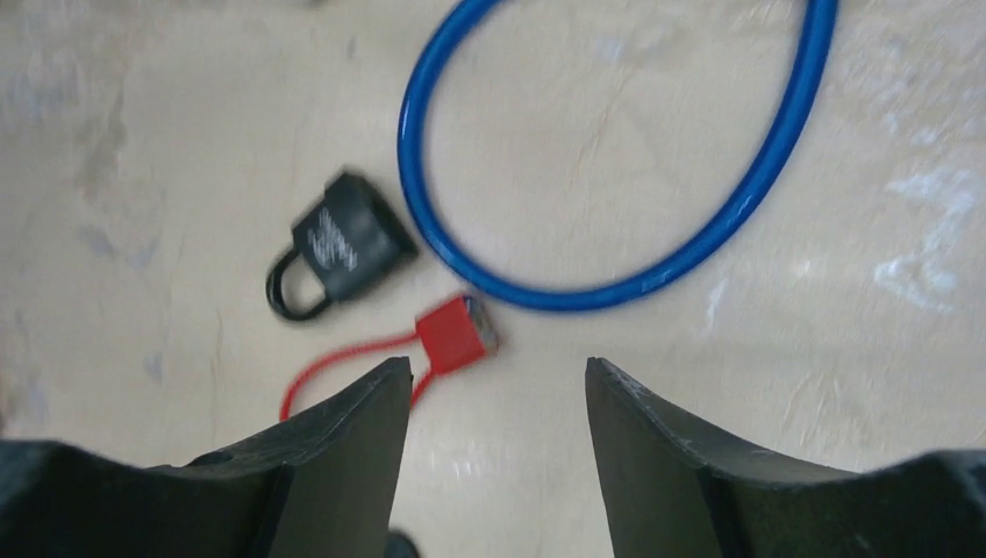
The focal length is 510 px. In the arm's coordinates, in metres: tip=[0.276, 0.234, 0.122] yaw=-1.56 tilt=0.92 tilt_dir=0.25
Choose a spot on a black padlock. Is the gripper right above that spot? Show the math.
Black padlock: at (354, 243)
Where the gripper would land: (562, 353)
Gap right in the picture ≈ -0.097 m
Gap up in the picture ≈ 0.054 m
Picture right, in the arm's axes = (cos(yaw), sin(yaw)) = (cos(-1.56), sin(-1.56)) = (0.011, -1.000)
Picture up, in the arm's axes = (-sin(yaw), cos(yaw)) = (1.000, 0.011)
Move = gap right × picture right + gap up × picture up = -0.097 × (0.011, -1.000) + 0.054 × (1.000, 0.011) = (0.053, 0.098) m
New position = tip + move = (0.276, 0.234) + (0.053, 0.098) = (0.329, 0.332) m
Length of the move = √(0.053² + 0.098²) = 0.111 m
Lined up (within 0.02 m)? 0.111 ≥ 0.02, so no
